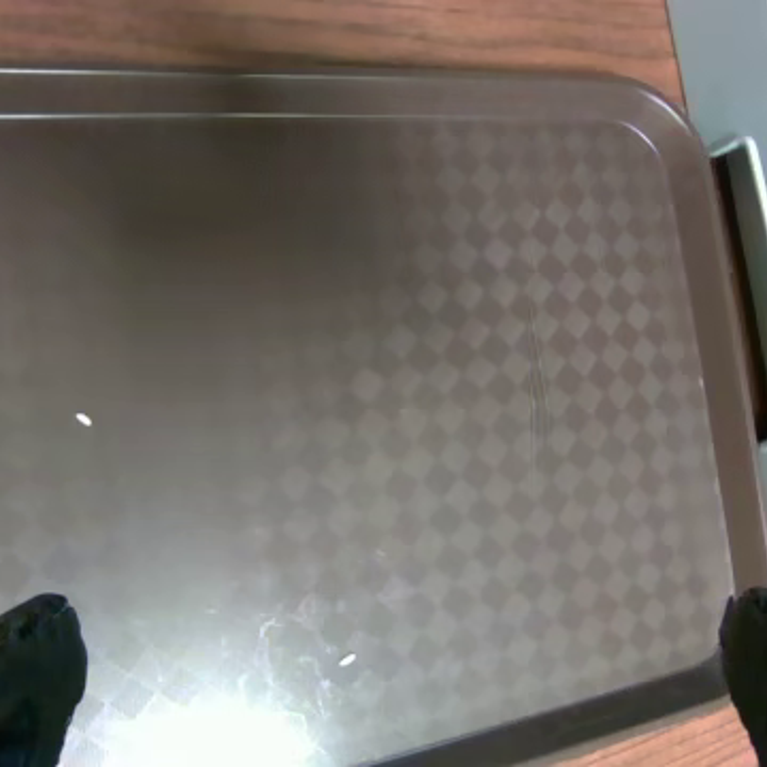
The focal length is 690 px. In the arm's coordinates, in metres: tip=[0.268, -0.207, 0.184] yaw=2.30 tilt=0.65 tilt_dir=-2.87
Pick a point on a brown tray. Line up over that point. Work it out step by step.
Brown tray: at (237, 354)
Spot straight below the gripper: (241, 522)
Gap right in the picture ≈ -0.004 m
Gap up in the picture ≈ 0.067 m
Picture right, in the arm's axes = (cos(yaw), sin(yaw)) = (cos(2.30), sin(2.30)) = (-0.666, 0.746)
Picture up, in the arm's axes = (-sin(yaw), cos(yaw)) = (-0.746, -0.666)
Move = gap right × picture right + gap up × picture up = -0.004 × (-0.666, 0.746) + 0.067 × (-0.746, -0.666) = (-0.047, -0.048) m
New position = tip + move = (0.268, -0.207) + (-0.047, -0.048) = (0.221, -0.255) m
Distance to move = √((-0.047)² + (-0.048)²) = 0.067 m
Lined up before moving (within 0.02 m)? 0.067 ≥ 0.02, so no
